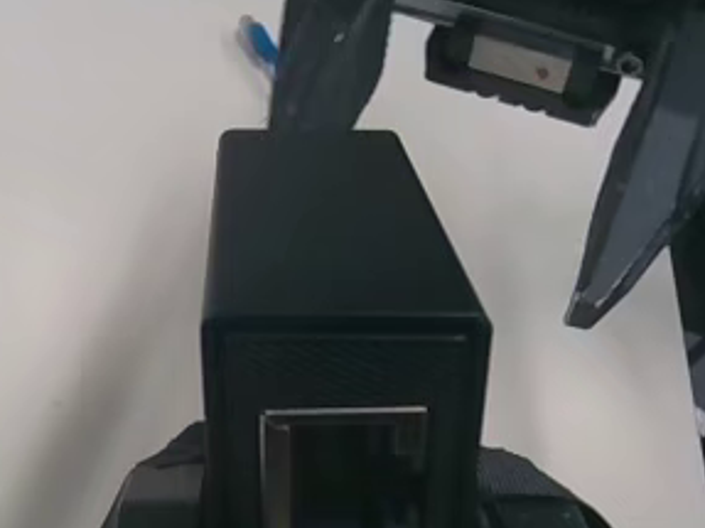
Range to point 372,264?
Approximately 78 millimeters.

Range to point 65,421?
Approximately 274 millimeters.

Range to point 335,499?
Approximately 70 millimeters.

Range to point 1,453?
Approximately 255 millimeters.

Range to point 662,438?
Approximately 375 millimeters.

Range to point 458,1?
Approximately 190 millimeters.

